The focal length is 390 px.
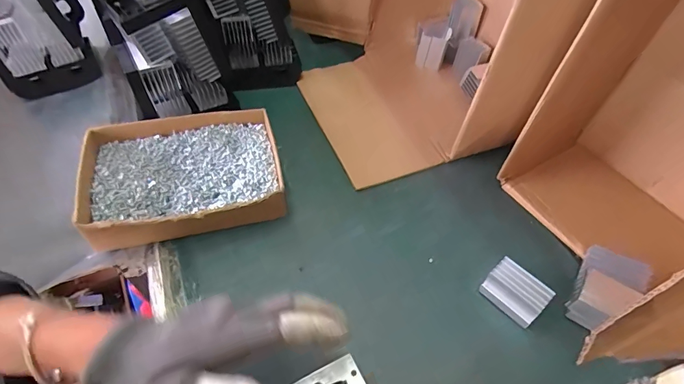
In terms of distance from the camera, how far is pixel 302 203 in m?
0.46

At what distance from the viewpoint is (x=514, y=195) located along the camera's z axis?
476 millimetres

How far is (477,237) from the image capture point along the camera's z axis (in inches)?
17.39

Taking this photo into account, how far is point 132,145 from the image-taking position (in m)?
0.47

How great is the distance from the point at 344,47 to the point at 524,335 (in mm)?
509

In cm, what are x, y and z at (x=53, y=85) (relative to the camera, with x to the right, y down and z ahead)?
(-42.6, -15.8, 57.3)

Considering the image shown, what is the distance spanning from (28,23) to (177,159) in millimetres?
316

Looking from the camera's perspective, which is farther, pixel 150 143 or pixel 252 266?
pixel 150 143

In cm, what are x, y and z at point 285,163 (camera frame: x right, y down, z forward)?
(-7.3, -3.7, 50.3)

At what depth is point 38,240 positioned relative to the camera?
1.405 feet

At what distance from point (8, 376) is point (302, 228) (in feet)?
0.87

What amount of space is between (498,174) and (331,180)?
20.6 centimetres

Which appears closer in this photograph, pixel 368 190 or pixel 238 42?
pixel 368 190

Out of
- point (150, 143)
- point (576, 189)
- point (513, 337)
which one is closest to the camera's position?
point (513, 337)

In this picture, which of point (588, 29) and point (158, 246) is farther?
point (158, 246)

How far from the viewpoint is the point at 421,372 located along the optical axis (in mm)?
355

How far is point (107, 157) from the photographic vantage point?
458 mm

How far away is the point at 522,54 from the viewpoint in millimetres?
367

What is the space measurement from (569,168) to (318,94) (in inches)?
14.40

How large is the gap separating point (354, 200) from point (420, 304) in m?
0.14

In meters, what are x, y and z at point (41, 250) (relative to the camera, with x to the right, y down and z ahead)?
(-0.329, 0.063, 0.425)

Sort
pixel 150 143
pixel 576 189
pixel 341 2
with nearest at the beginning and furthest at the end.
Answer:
1. pixel 150 143
2. pixel 576 189
3. pixel 341 2

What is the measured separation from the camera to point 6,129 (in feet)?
1.80
